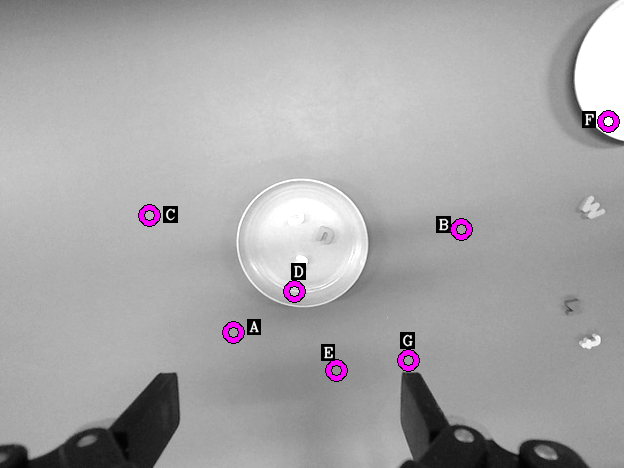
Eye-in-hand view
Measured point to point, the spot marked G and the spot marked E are 11.9 centimeters apart.
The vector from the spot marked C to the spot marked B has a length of 48.4 centimeters.
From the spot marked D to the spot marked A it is 13.0 centimeters.
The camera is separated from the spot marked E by 63.0 centimeters.
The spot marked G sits 62.4 centimeters from the camera.
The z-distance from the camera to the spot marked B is 58.0 centimeters.
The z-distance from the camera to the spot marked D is 59.2 centimeters.
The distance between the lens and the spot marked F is 53.3 centimeters.
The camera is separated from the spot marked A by 62.2 centimeters.
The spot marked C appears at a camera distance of 58.7 centimeters.
